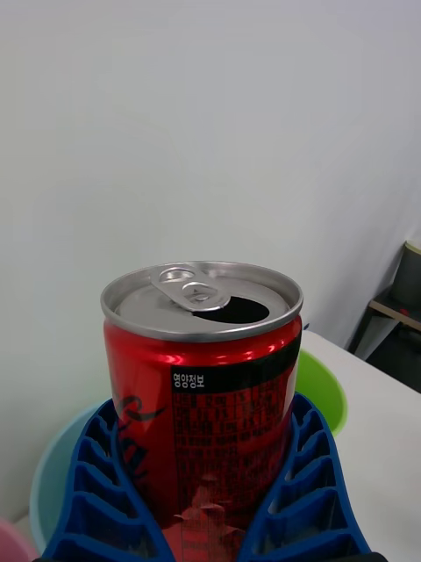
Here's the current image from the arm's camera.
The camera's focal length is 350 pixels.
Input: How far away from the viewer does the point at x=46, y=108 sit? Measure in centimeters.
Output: 24.7 cm.
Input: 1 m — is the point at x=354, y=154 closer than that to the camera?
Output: yep
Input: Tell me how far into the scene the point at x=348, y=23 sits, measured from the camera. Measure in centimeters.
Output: Approximately 46.7 cm.
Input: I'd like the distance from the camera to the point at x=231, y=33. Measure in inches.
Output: 13.2 in.
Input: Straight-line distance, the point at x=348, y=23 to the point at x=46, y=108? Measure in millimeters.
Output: Around 442 mm, point to point.
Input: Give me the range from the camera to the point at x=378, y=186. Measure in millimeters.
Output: Looks like 854 mm.
